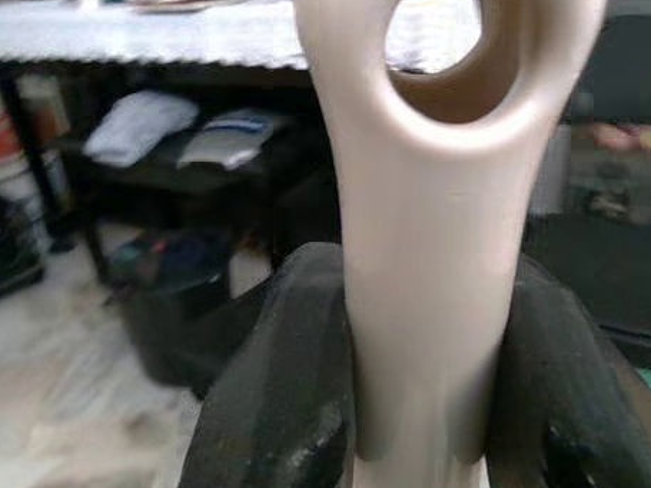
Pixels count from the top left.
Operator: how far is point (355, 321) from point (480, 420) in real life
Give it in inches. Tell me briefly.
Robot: 0.9 inches or so.
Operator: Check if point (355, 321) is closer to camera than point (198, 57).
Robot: Yes
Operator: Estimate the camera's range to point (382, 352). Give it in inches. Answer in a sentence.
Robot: Point (382, 352) sits about 2.8 inches away.
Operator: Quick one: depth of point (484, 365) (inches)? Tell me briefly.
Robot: Roughly 2.9 inches.
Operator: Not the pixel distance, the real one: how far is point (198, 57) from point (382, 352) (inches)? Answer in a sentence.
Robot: It comes to 48.1 inches.
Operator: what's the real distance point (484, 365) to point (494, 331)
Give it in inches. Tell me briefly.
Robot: Around 0.2 inches.
